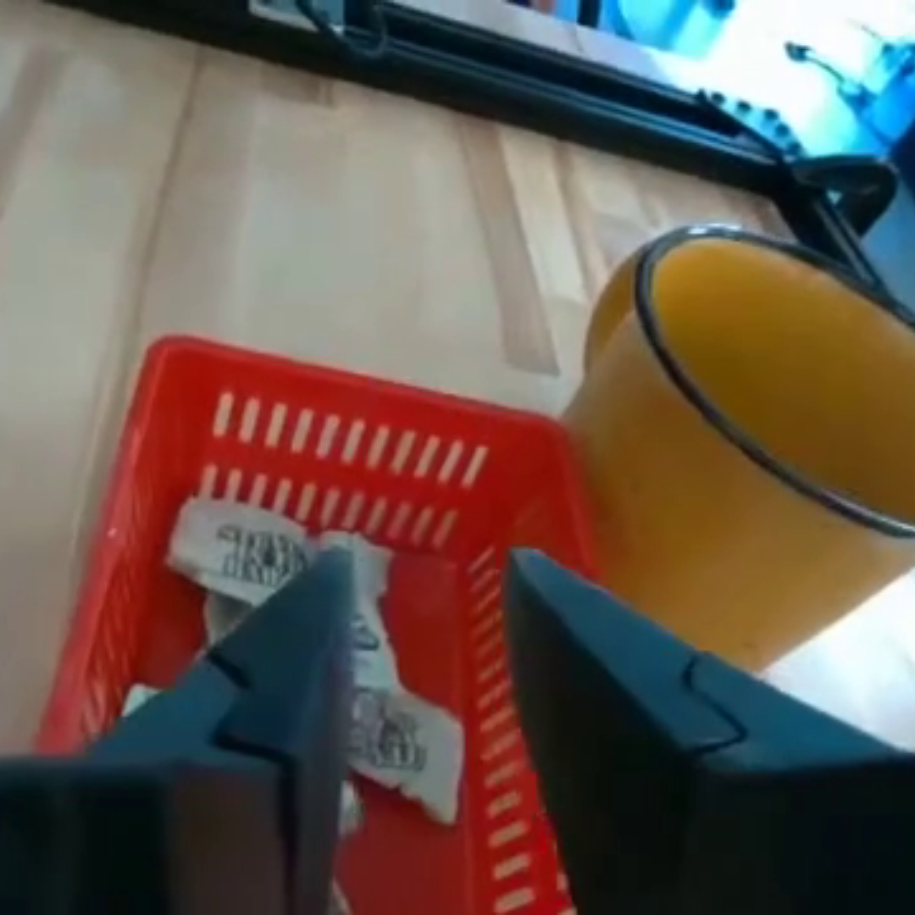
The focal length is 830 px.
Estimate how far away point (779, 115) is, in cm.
51.7
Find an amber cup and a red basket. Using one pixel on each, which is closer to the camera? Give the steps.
Amber cup: at (725, 461), depth ≈ 18.6 cm
Red basket: at (438, 471), depth ≈ 23.1 cm
Compare the depths: 18.6 < 23.1
Answer: amber cup
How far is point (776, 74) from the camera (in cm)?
318.4
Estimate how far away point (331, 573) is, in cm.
9.7
